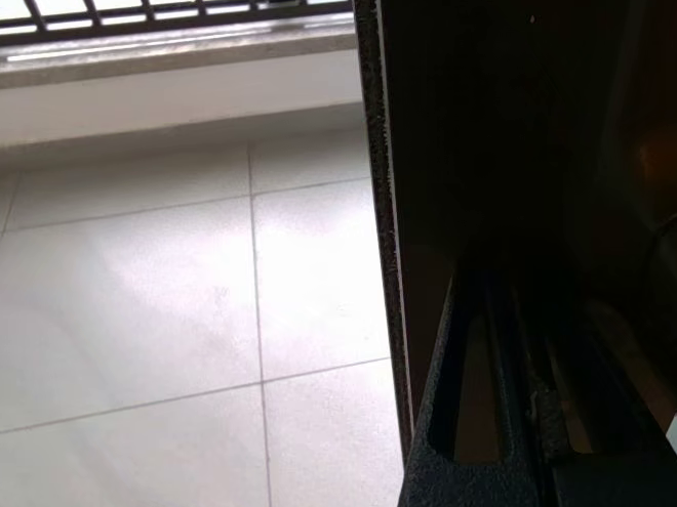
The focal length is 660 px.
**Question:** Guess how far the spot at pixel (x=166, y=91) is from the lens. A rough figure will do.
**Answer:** 2.2 m

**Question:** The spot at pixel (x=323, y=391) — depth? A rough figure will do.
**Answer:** 1.5 m

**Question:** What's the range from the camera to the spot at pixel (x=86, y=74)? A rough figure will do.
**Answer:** 2.2 m

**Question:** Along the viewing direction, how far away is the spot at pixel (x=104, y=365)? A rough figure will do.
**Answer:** 1.6 m

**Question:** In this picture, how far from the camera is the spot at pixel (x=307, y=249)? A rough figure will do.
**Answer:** 1.8 m

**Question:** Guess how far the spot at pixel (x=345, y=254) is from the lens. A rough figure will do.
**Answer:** 1.7 m

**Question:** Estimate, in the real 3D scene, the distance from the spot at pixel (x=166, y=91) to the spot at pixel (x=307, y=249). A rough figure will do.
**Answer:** 0.8 m

